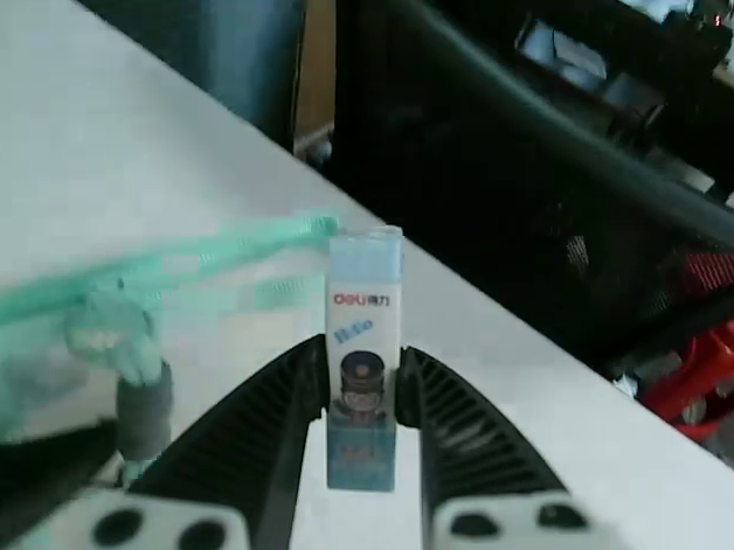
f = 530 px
(1) Would you say the eraser at <364, 368> is behind the spot at <284, 427>, depth-wise, from the camera's view? True or false?
Solution: true
(2) Would you say the spot at <161, 533> is behind the spot at <545, 312>, depth-wise, from the camera's view? True or false?
Solution: false
(3) Would you say the spot at <343, 299> is behind the spot at <263, 354>, depth-wise, from the camera's view? True or false?
Solution: false
(4) Where along the depth axis is the spot at <521, 215>, counting from the camera, in millimetres?
Solution: It's 484 mm away.
(5) What depth would a depth sensor at the camera report for the spot at <119, 144>, in millimetres?
Solution: About 461 mm from the camera.
(6) Distance, the spot at <343, 299> to the eraser at <364, 368>, in millimetres?
Solution: Estimated: 18 mm.
